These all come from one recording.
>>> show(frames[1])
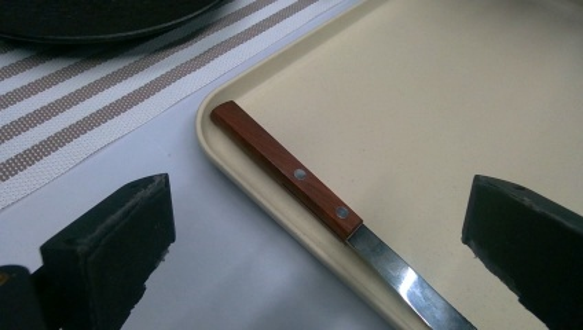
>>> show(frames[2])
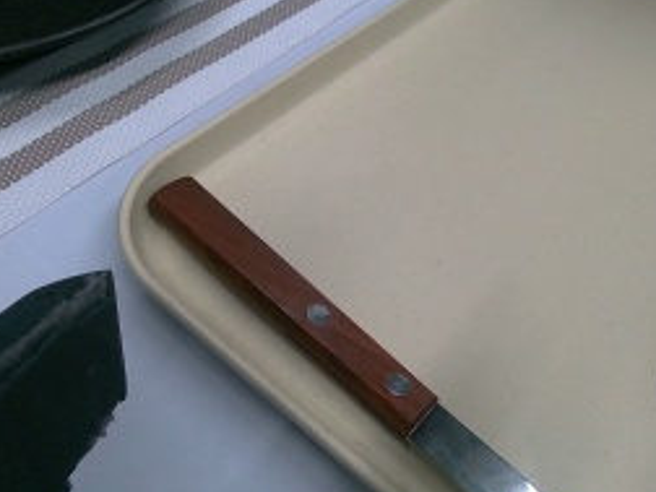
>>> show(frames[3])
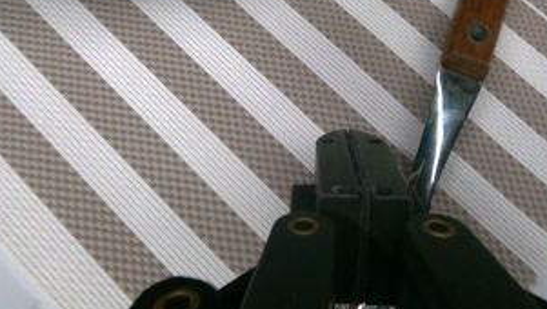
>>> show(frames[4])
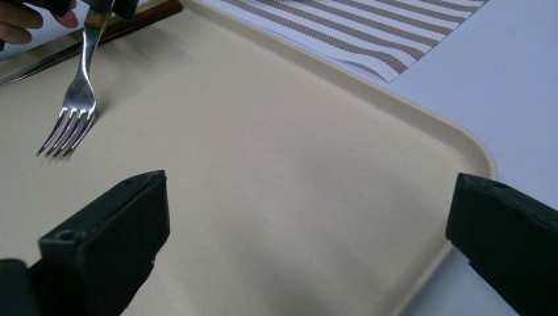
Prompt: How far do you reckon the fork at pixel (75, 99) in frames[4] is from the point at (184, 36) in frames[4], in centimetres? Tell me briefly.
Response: ~11.9 cm

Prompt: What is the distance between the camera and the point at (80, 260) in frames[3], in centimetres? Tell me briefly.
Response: Somewhere near 11.2 cm.

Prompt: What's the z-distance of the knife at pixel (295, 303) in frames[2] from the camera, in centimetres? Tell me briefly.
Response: That's 15.1 cm.

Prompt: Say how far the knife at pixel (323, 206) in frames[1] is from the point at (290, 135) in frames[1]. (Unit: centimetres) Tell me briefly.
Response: Just about 5.2 cm.

